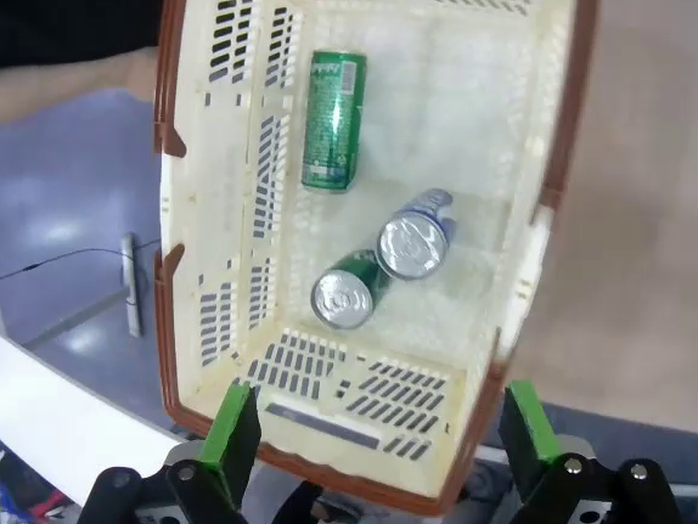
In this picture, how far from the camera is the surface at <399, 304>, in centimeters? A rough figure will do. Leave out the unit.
47

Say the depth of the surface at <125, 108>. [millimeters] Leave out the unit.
1559

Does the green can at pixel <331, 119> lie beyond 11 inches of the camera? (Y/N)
Y

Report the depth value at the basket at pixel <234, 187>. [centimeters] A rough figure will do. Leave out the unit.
36

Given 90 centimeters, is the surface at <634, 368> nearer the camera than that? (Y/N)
Y

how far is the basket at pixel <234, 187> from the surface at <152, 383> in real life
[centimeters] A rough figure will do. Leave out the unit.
195

